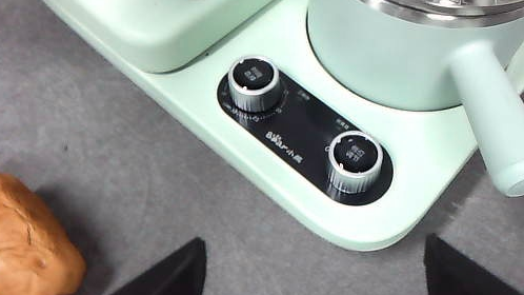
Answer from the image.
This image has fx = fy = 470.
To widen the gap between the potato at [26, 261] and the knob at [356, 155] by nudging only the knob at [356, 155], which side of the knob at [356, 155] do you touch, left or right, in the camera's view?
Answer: left
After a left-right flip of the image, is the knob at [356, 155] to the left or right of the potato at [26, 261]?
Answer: left
